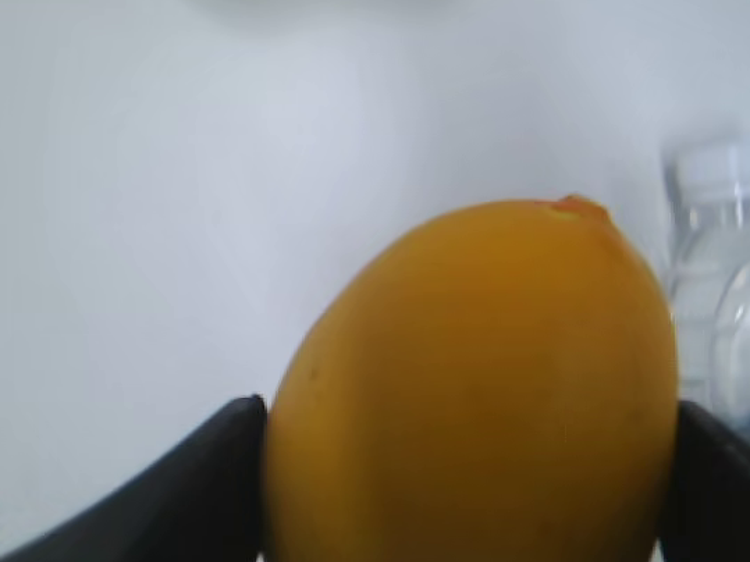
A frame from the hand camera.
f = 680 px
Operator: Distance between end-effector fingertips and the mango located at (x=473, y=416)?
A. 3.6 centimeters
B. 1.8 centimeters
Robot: A
